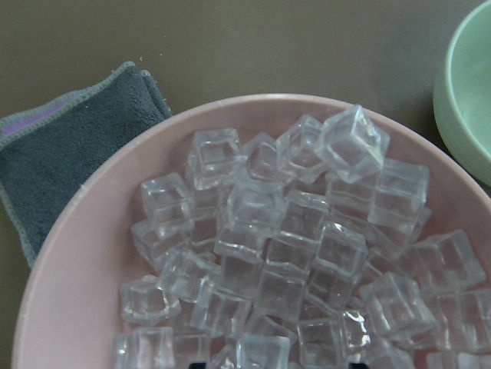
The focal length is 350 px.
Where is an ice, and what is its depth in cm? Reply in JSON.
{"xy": [351, 146], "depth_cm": 16.1}
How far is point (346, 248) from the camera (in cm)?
17.4
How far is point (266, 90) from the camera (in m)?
0.27
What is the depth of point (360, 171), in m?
0.17
